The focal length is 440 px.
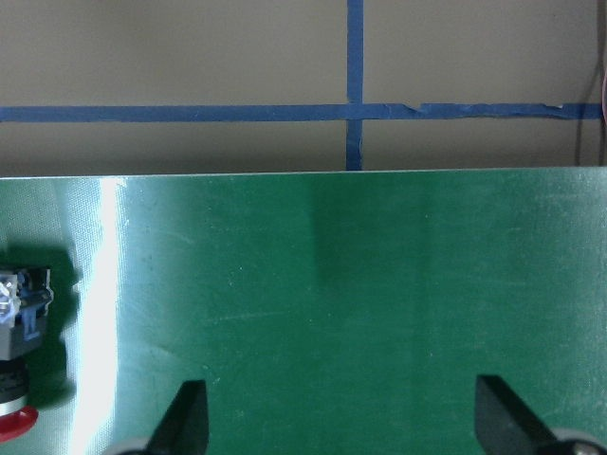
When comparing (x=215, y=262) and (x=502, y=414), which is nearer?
(x=502, y=414)

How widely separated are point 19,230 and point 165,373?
0.333 feet

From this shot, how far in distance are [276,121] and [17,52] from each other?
0.170 metres

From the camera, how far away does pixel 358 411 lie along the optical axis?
8.73 inches

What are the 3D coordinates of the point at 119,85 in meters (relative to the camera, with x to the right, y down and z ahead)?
(-0.118, -0.090, 0.280)

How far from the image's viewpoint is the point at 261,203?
0.712 ft

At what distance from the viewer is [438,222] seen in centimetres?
21.8

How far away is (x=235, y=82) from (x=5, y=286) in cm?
17.0

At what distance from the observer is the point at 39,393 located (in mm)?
222

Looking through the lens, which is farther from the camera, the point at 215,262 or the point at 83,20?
the point at 83,20

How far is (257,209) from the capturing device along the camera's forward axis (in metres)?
0.217

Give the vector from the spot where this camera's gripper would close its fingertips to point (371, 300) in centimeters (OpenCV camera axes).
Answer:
(2.1, -2.1, 6.1)

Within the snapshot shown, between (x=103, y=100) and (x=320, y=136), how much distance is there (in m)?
0.139

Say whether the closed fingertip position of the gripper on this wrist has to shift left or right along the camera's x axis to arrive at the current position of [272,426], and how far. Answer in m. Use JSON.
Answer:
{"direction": "left", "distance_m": 0.028}

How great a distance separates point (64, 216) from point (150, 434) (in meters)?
0.117

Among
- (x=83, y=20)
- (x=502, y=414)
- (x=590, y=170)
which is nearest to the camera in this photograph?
(x=502, y=414)

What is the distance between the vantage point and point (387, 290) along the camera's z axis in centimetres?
22.1

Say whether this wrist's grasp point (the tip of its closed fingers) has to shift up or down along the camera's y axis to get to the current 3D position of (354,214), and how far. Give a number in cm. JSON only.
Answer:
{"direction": "up", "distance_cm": 6.4}

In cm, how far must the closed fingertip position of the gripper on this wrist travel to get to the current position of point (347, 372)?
6.4

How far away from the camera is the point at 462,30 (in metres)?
0.277

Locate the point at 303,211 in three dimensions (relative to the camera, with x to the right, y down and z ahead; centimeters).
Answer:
(-0.1, -0.8, 21.7)

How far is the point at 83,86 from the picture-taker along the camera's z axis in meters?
0.279

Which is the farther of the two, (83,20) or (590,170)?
(83,20)

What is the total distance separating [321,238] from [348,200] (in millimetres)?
23

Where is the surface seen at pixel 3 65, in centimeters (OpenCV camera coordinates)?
(-19.2, -10.3, 27.8)

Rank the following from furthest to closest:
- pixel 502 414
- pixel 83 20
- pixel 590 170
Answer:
pixel 83 20, pixel 590 170, pixel 502 414

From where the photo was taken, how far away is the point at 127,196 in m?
0.217
